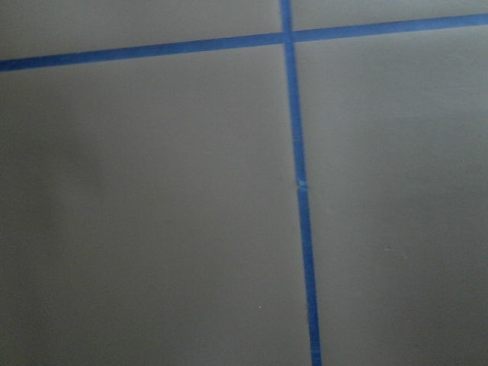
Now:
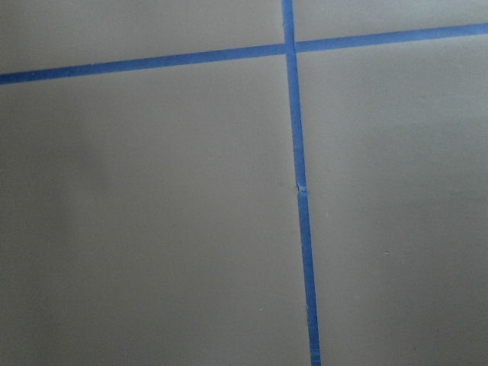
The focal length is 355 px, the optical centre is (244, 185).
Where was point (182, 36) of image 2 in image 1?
[175, 23]
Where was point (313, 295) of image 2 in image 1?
[313, 293]
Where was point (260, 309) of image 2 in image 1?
[259, 308]
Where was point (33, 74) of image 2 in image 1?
[15, 63]
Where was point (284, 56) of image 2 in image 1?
[281, 45]
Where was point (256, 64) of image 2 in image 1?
[253, 53]
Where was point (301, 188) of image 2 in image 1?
[301, 183]
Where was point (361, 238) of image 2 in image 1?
[361, 233]
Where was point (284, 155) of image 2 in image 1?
[283, 149]
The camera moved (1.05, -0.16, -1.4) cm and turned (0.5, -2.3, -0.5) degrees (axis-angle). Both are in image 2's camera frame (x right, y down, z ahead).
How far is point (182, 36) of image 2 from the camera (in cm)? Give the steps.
Match in image 1: (175, 23)
Lens distortion: small
With the camera's turn undone = (175, 23) rotated by (-0.5, 2.3, 0.5) degrees = (191, 27)
Parallax in x = 191 - 182 = 9 px, too small to triangulate
Estimated depth ~ 33.2 cm
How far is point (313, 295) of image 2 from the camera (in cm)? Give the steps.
Match in image 1: (313, 293)
Lens distortion: small
With the camera's turn undone = (313, 293) rotated by (-0.5, 2.3, 0.5) degrees = (327, 298)
Parallax in x = 327 - 313 = 14 px
Pixels from centre = 327 - 244 = 83 px
Depth = (focal length * move right - pixels from centre * move ahead) / parallax = (355 * 1.05 - 83 * (-1.4)) / 14 = (372.75 - (-116.2)) / 14 = 488.95 / 14 = 34.9 cm
